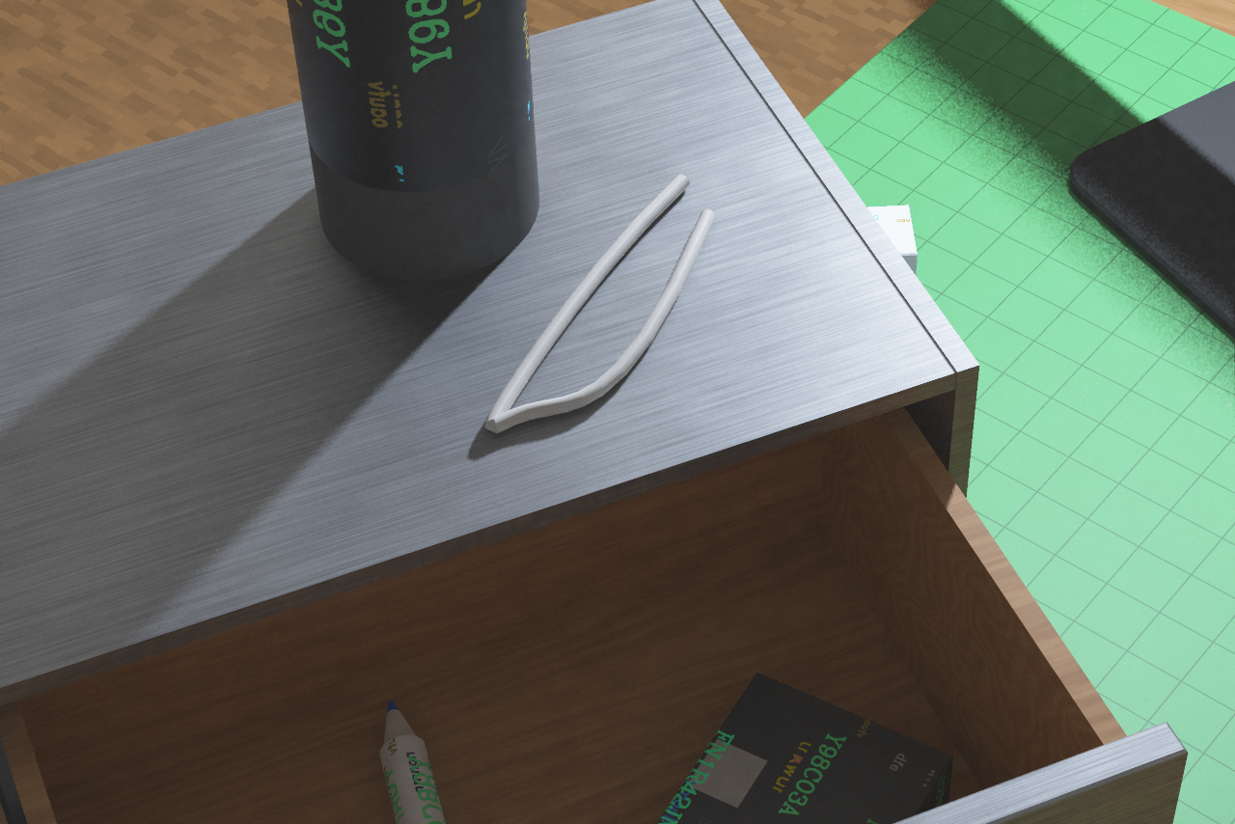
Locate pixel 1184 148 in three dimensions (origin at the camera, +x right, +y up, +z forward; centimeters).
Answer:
(33.2, 15.5, 155.6)

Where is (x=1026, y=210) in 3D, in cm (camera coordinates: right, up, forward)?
(23.7, 11.7, 153.8)

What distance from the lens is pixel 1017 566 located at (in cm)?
135.6

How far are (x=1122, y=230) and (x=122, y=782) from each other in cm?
78.4

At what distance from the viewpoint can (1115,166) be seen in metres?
1.547

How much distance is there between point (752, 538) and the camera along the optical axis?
97.9cm

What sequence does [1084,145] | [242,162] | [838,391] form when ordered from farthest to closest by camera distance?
[1084,145]
[242,162]
[838,391]

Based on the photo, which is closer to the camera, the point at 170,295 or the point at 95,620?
the point at 95,620

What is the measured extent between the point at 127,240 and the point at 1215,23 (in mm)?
1315

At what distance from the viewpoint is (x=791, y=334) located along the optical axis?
0.867 metres

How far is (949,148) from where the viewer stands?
5.174 ft

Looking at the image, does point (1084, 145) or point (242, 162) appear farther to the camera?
point (1084, 145)

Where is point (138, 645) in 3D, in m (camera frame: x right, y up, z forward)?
(-0.142, -0.069, 0.788)

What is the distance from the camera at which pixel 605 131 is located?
0.938 m

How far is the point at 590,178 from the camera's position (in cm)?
92.2

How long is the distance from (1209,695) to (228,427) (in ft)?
2.056

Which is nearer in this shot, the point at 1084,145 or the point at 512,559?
the point at 512,559

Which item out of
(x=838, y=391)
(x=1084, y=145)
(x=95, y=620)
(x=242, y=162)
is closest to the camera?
(x=95, y=620)

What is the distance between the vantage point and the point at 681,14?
3.220 feet

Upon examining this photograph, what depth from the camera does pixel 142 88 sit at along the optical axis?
2618 mm

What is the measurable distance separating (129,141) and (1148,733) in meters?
1.937

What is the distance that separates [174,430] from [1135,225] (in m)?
0.805

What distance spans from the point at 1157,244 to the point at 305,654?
28.83 inches
